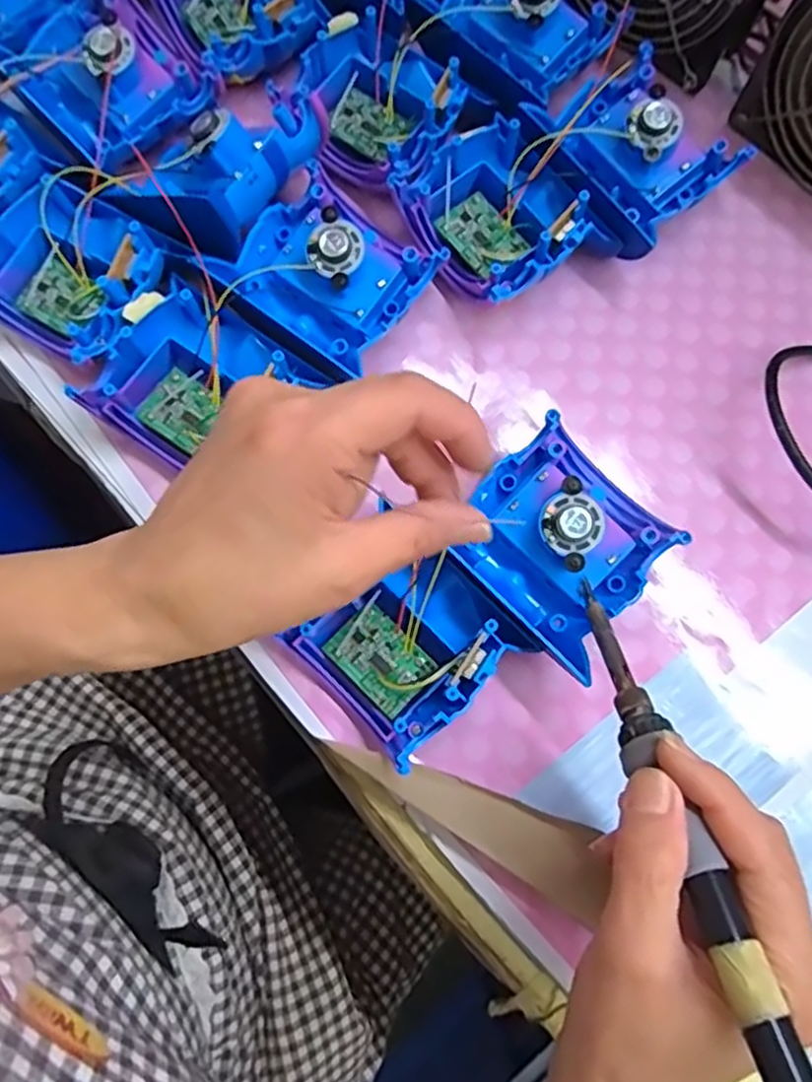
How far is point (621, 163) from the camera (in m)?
0.34
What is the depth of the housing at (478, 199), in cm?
35.0
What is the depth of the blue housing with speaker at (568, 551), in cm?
30.5
